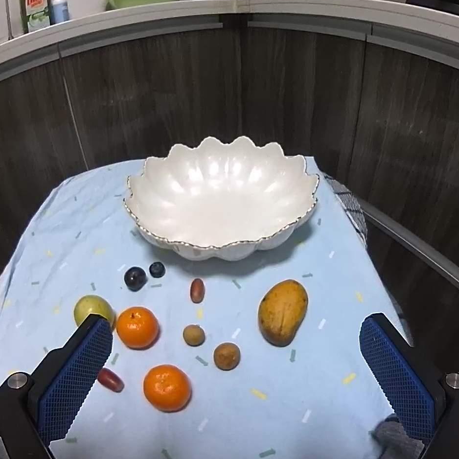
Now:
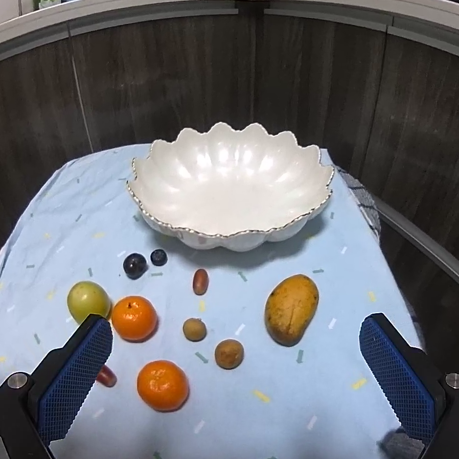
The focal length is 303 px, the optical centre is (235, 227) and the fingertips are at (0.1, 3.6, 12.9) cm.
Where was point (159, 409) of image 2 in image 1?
[165, 410]
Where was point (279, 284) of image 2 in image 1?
[270, 290]
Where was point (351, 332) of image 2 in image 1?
[339, 332]
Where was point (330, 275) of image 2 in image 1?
[318, 279]
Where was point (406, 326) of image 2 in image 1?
[398, 324]
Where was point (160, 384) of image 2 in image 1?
[165, 386]
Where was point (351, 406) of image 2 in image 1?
[343, 399]
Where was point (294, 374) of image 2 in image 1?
[288, 372]
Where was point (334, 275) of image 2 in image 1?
[323, 279]
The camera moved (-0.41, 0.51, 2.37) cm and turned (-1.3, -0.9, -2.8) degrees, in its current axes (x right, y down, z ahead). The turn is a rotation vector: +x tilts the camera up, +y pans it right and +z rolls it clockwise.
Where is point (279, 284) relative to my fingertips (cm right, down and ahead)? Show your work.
Same point in image 1: (270, 290)
Lens distortion: small
With the camera's turn undone = (270, 290) rotated by (1.3, 0.9, 2.8) degrees = (272, 285)
Shift in x = 272 − 279 = -7 px, too small to triangulate
Estimated depth ≈ 30.7 cm
Right of the camera = (x − centre x) × depth / focal length = (279 − 235) × 30.7 / 303 = 4.5 cm
Down from the camera = (y − centre y) × depth / focal length = (284 − 227) × 30.7 / 303 = 5.8 cm
From the fingertips = (right, down, depth) − fingertips = (4.5, 5.8, 30.7) − (0.1, 3.6, 12.9) = (4.4, 2.2, 17.8) cm
Between the fingers? no
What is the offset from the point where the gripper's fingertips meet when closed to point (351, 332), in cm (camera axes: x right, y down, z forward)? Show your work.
Same point in image 1: (339, 332)
Lens distortion: too large to triangulate
Estimated depth ≈ 28.4 cm
Right of the camera ≈ 12.0 cm
Down from the camera ≈ 10.9 cm
From the fingertips = (right, down, depth) − fingertips = (12.0, 10.9, 28.4) − (0.1, 3.6, 12.9) = (11.9, 7.3, 15.5) cm
Between the fingers? no
